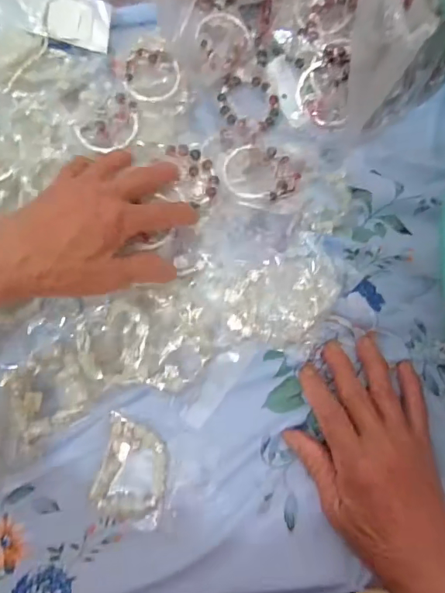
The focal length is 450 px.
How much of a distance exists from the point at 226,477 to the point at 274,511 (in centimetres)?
3.9

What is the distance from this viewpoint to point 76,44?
445 mm

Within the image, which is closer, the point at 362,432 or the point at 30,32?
the point at 362,432

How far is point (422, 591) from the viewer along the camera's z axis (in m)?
0.268

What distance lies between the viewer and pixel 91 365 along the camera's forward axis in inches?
13.00

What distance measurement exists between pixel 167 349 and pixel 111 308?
5.2 cm

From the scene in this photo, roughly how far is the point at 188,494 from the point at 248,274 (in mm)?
165

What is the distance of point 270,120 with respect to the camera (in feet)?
1.423

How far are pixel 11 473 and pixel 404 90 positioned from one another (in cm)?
44.9

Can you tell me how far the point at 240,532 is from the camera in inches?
12.21

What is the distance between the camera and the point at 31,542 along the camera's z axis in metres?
0.307

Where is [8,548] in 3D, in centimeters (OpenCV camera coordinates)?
(-14.5, 17.1, 30.6)

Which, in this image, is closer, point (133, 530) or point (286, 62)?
point (133, 530)

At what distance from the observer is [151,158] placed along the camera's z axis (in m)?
0.374

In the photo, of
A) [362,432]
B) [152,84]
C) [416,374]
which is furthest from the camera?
[152,84]

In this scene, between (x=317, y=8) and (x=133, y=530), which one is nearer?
(x=133, y=530)

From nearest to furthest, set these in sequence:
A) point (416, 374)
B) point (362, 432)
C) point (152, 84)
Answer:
point (362, 432) < point (416, 374) < point (152, 84)

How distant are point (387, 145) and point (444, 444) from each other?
0.262 metres

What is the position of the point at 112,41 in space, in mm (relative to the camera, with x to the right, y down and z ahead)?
(-110, -255, 440)

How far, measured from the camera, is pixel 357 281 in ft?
1.199

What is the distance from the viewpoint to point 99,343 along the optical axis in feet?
1.094

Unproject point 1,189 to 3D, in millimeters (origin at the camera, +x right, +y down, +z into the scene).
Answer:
(-179, -87, 356)

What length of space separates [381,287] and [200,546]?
239 mm
